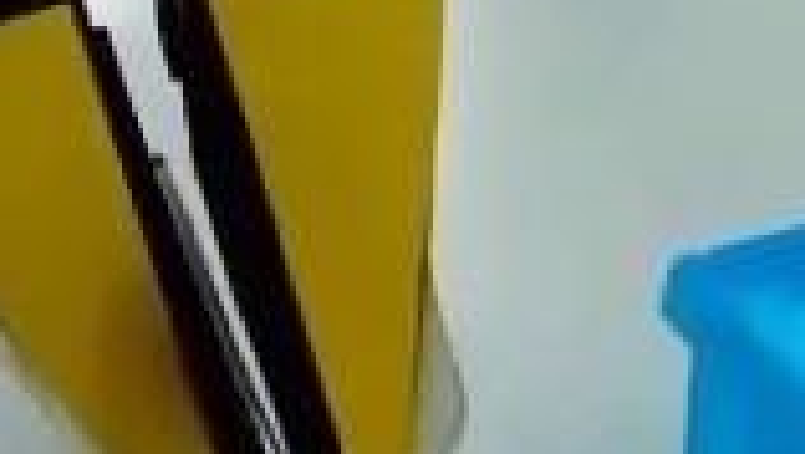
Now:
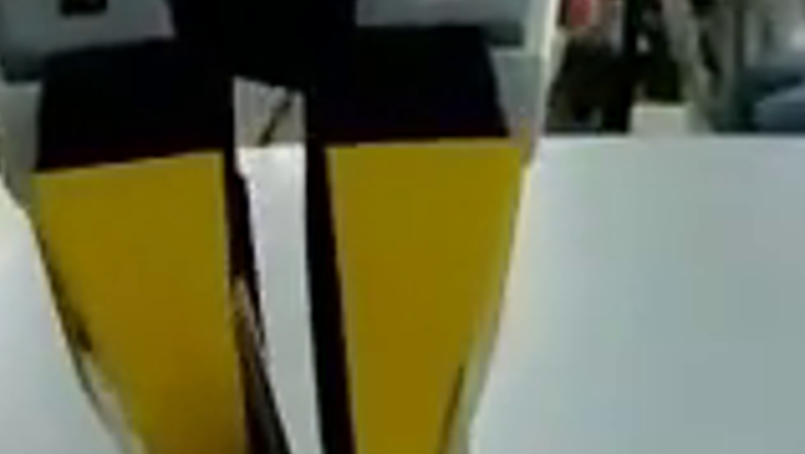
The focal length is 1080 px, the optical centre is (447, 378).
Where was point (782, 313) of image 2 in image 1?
[696, 13]
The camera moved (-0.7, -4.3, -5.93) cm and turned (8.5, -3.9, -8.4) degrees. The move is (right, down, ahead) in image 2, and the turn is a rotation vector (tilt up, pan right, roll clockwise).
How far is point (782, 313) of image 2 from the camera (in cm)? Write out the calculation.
Same point in image 1: (696, 13)
Lens distortion: too large to triangulate
Depth ≈ 53.2 cm
